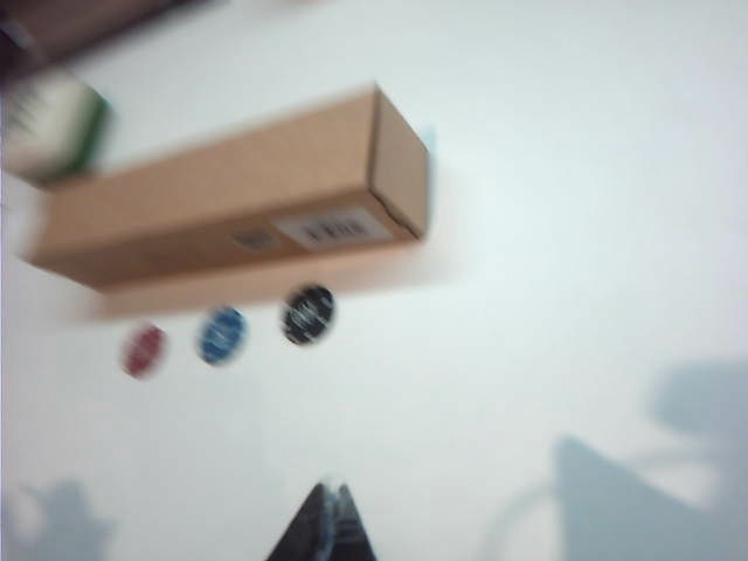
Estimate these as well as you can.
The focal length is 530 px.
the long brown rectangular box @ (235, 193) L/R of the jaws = left
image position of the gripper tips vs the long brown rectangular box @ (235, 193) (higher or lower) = lower
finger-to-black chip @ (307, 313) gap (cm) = 22.8
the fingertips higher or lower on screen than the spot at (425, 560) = higher
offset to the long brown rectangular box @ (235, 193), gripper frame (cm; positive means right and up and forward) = [-7.6, -3.2, 21.3]
